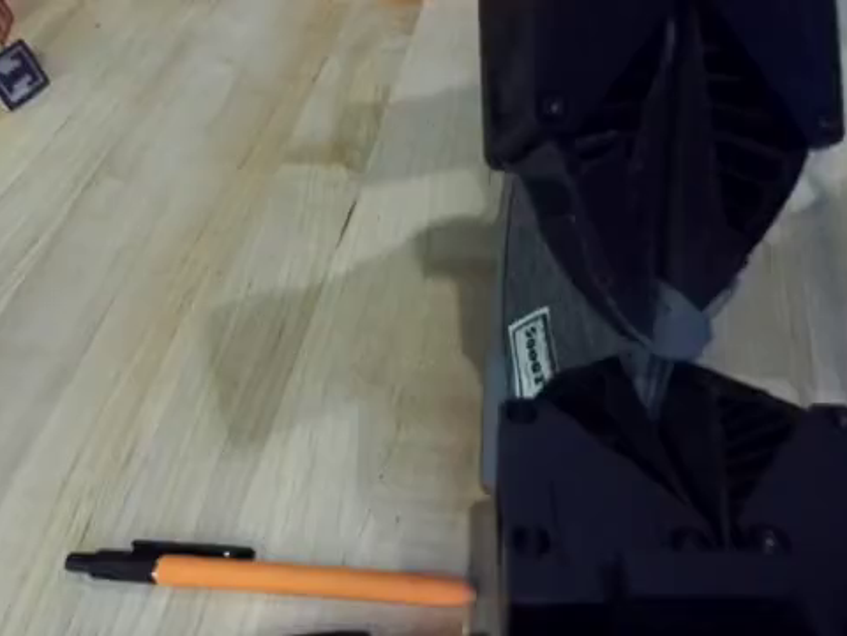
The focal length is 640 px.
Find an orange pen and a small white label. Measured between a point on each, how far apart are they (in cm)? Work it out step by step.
Orange pen: pixel (205, 566), depth ≈ 22.7 cm
Small white label: pixel (532, 329), depth ≈ 22.9 cm
Gap in the image plane ≈ 14.3 cm
Depth gap = 22.9 − 22.7 = 0.2 cm
Straight-line distance = √(gap in the image plane² + depth gap²) = √(14.3² + 0.2²) = 14.3 cm
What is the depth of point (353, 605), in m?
0.230
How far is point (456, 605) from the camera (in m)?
0.227
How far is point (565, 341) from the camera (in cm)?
21.6
